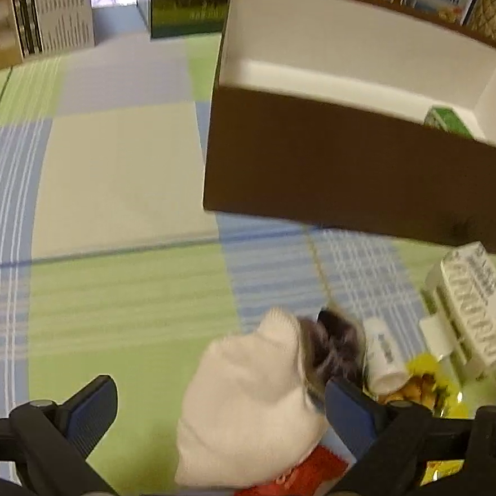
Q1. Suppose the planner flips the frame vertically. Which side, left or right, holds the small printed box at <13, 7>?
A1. left

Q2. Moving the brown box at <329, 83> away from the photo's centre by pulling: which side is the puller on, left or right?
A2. right

